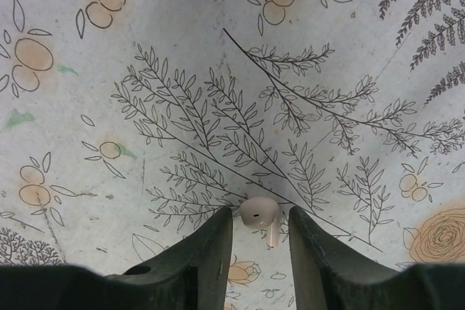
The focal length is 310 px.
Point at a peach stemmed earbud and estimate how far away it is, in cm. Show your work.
Location: (259, 208)
Opposite edges: (242, 221), (279, 221)
Size in the image = 279 - 242 = 37 px
True size ≈ 1.8 cm
Distance = focal length * true size / size in the image = 310 * 1.8 / 37 = 15.1 cm
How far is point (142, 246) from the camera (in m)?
0.154
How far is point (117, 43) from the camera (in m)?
0.114
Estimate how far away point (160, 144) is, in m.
0.133
